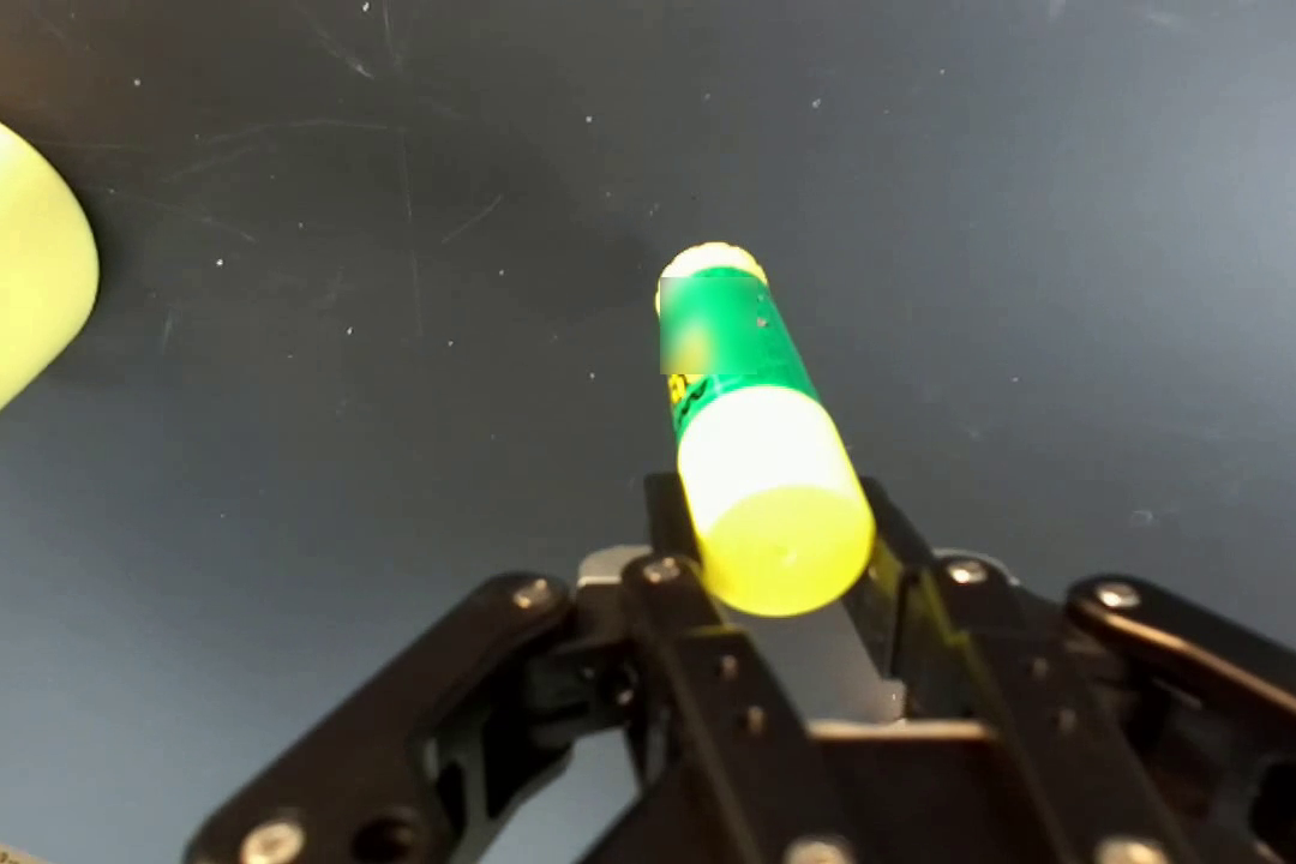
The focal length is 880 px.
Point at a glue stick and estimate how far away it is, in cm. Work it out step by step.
Pixel: (767, 438)
Opposite edges: (675, 449), (827, 410)
Apparent size = √((827 − 675)² + (449 − 410)²) = 157 px
Actual size ≈ 2.9 cm
Depth = focal length × actual size ÷ apparent size = 880 × 2.9 ÷ 157 = 16.3 cm
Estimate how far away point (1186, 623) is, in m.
0.114
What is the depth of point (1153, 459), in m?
0.343
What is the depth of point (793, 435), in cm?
15.2
